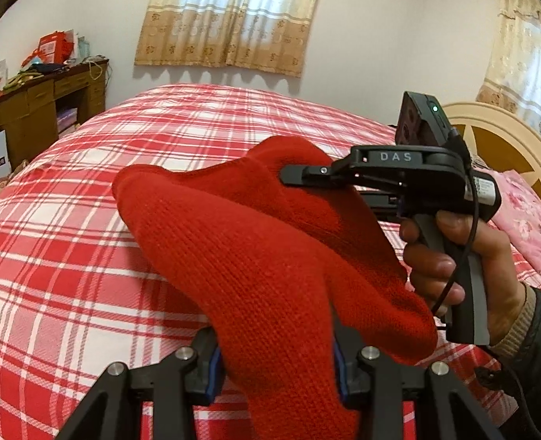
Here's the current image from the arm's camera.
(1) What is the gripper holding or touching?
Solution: A red cloth.
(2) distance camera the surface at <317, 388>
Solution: Around 2.6 in
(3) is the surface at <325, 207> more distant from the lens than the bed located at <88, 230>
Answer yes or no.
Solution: No
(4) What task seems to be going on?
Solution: Someone is using a hand-held gripper to lift or move a red cloth on a bed.
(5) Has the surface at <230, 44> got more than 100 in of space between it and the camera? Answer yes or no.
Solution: No
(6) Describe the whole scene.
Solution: A bedroom with a bed covered in a red and white plaid spread, where a hand holding a black device reaches in from the right. A large red cloth is bunched up in front of the camera. Behind the bed are patterned curtains and pale walls, with a dark wooden cabinet on the left.
